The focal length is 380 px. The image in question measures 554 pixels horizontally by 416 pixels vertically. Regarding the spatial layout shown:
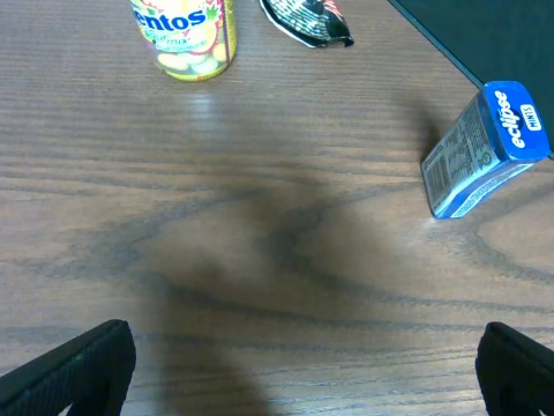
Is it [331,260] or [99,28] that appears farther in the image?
[99,28]

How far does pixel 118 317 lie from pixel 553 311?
0.236 m

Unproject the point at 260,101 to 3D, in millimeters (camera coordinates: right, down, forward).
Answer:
(-10, -68, 242)

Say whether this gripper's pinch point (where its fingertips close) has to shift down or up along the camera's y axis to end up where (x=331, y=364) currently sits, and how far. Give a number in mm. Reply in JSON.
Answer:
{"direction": "down", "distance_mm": 45}

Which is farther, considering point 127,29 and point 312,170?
point 127,29

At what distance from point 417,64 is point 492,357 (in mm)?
228

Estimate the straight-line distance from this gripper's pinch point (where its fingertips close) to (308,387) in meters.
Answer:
0.104

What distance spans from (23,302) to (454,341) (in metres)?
0.221

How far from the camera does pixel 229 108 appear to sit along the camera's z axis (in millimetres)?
239

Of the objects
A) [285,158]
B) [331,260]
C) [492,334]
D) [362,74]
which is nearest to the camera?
[492,334]

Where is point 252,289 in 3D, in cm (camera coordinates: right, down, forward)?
(-1.3, 4.3, 19.9)

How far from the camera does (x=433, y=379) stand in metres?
0.186

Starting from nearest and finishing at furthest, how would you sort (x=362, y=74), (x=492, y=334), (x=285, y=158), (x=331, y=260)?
(x=492, y=334), (x=331, y=260), (x=285, y=158), (x=362, y=74)

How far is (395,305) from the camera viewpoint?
0.199 meters

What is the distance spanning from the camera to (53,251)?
0.203m

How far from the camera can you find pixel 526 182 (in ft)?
0.750

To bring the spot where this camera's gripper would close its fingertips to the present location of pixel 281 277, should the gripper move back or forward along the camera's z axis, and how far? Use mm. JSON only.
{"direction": "forward", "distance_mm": 107}

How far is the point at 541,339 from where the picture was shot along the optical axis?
194 millimetres

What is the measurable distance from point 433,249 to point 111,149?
0.643 ft

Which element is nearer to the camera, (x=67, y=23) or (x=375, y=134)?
(x=375, y=134)

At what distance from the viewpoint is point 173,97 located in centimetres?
24.0

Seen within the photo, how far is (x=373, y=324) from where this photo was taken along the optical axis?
0.195 meters

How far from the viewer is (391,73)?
25.5 centimetres

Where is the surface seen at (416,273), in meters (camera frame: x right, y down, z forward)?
(0.078, 0.037, 0.205)

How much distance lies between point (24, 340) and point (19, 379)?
0.146m

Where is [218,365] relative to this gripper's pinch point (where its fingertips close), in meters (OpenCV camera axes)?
(-0.034, 0.044, 0.091)

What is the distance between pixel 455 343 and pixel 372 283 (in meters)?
0.054
